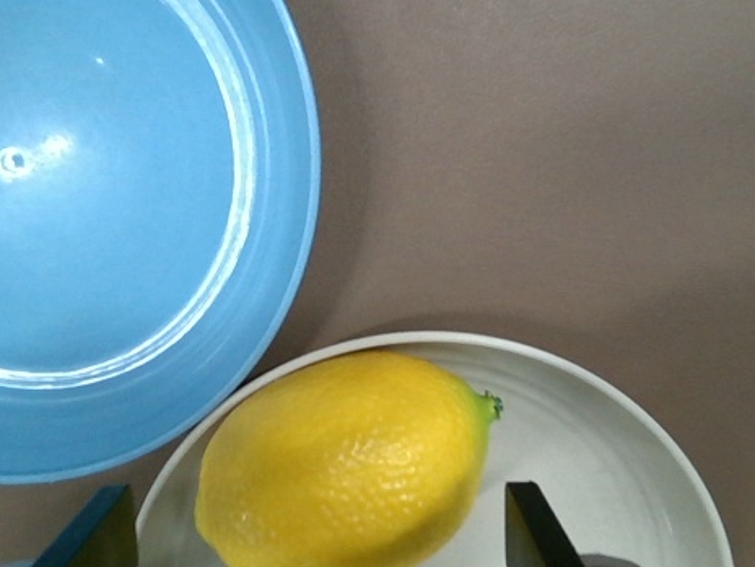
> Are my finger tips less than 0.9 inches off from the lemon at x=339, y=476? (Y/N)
Y
